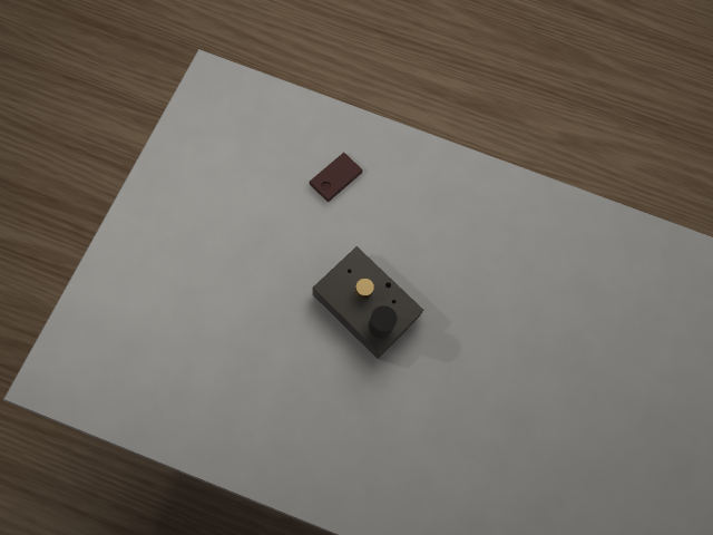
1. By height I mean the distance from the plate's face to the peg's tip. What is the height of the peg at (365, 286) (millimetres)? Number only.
20
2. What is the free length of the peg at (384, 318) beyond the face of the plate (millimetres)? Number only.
38
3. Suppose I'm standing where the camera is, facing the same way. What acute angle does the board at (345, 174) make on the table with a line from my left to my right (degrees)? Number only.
45
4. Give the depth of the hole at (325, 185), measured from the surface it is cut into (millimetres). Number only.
5
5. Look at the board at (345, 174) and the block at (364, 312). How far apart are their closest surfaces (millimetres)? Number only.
86
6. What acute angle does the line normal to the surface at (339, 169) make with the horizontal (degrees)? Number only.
90
